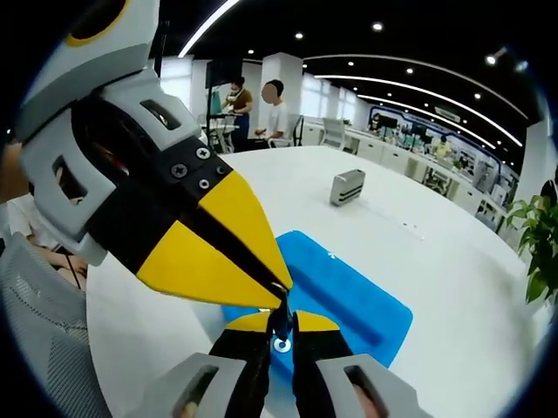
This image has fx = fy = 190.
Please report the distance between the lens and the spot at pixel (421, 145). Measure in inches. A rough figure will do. Approx. 132in
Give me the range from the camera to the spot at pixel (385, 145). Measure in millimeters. Approx. 2008mm
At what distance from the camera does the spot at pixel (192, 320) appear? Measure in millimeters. Approx. 160mm
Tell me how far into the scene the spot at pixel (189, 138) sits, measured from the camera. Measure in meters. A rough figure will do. Approx. 0.06m
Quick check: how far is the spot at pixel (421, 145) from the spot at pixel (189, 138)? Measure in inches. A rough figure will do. Approx. 205in
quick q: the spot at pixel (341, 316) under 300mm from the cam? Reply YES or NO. YES
